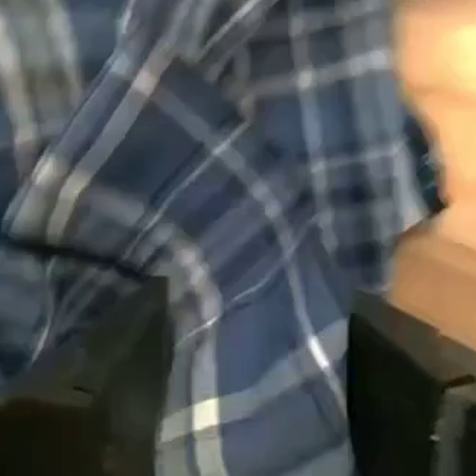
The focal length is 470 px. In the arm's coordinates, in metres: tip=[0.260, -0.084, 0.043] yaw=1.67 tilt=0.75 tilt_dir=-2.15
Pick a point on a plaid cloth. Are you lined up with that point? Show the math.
Plaid cloth: pixel (128, 106)
Spot straight below the gripper: (256, 294)
Error right in the picture ≈ -0.022 m
Error up in the picture ≈ 0.044 m
Picture right, in the arm's axes = (cos(yaw), sin(yaw)) = (cos(1.67), sin(1.67)) = (-0.099, 0.995)
Picture up, in the arm's axes = (-sin(yaw), cos(yaw)) = (-0.995, -0.099)
Move = error right × picture right + error up × picture up = -0.022 × (-0.099, 0.995) + 0.044 × (-0.995, -0.099) = (-0.042, -0.026) m
Goal = tip + move = (0.260, -0.084) + (-0.042, -0.026) = (0.218, -0.110) m
Distance to move = √((-0.042)² + (-0.026)²) = 0.049 m
Lined up (within 0.02 m)? 0.049 ≥ 0.02, so no
